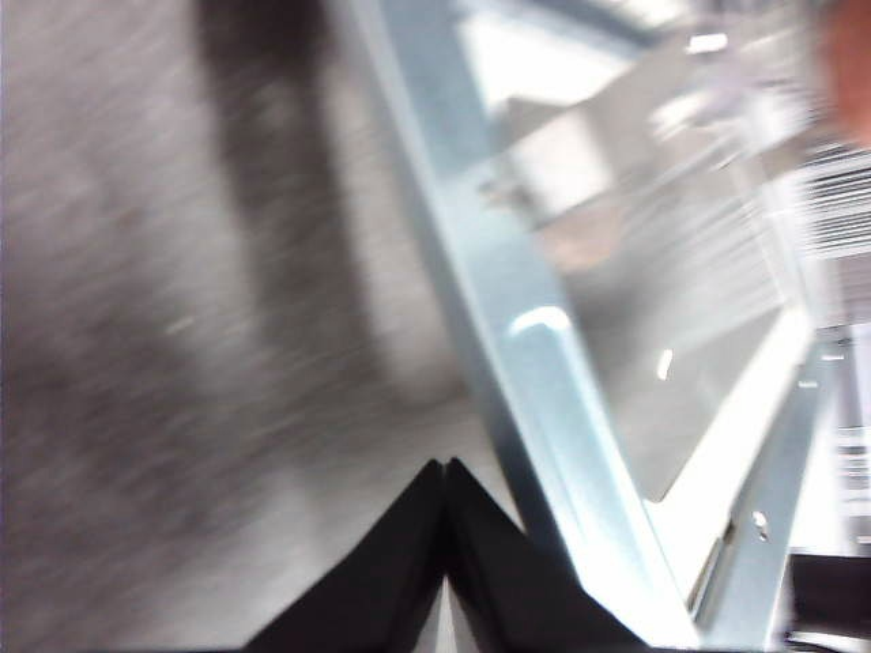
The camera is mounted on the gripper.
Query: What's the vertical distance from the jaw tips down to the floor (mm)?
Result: 37
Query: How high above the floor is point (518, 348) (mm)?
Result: 48
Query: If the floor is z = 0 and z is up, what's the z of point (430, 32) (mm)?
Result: 31
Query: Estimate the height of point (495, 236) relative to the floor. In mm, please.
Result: 43
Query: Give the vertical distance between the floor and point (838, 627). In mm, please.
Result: 45
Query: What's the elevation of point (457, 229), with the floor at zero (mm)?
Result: 42
